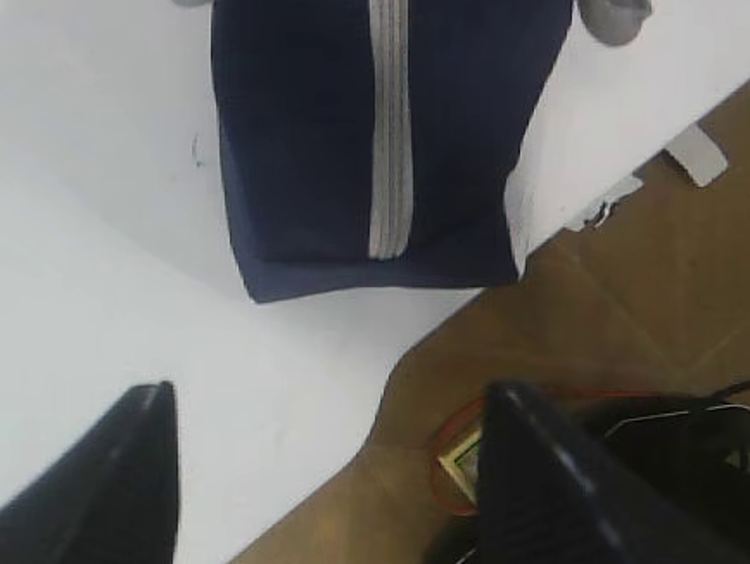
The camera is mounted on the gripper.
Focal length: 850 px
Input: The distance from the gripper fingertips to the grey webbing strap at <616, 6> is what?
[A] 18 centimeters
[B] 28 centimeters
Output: [B]
